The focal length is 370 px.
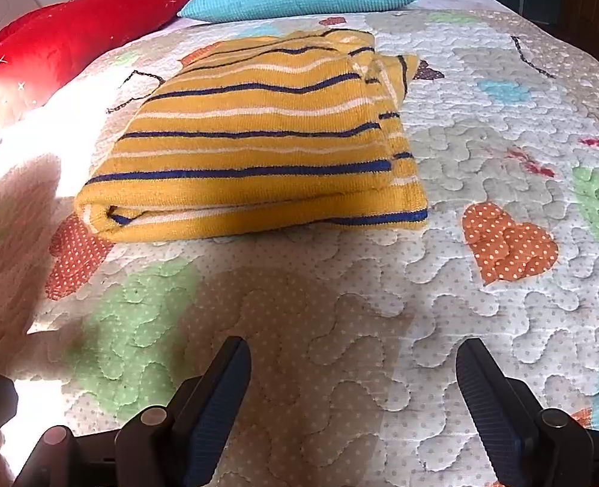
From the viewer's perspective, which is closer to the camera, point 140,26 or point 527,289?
point 527,289

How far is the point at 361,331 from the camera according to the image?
164 millimetres

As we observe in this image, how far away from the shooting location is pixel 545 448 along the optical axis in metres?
0.055

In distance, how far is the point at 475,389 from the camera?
87mm

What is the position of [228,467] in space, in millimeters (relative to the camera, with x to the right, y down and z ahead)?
(-33, 93, 132)

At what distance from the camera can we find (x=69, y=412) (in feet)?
0.500

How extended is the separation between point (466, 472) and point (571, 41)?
124.38 inches

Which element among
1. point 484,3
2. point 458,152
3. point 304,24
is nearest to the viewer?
point 458,152

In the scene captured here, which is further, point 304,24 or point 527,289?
point 304,24

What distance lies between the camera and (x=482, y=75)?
327 mm

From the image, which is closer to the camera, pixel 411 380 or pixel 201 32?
pixel 411 380

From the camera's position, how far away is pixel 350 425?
0.449ft

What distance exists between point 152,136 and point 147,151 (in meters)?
0.017

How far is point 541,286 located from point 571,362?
0.146ft

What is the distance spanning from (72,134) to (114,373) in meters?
0.371

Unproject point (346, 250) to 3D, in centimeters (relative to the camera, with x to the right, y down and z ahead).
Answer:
(2.5, 0.4, 19.8)

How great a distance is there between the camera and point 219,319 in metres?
0.180

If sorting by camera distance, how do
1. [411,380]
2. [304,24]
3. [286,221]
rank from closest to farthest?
1. [411,380]
2. [286,221]
3. [304,24]

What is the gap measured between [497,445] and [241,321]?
0.132 meters

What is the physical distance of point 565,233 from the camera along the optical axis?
17.6cm

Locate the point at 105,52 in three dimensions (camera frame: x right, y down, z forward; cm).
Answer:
(-44.0, -40.8, 64.8)

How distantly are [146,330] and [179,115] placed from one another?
0.142 m

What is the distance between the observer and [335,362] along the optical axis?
0.515 ft
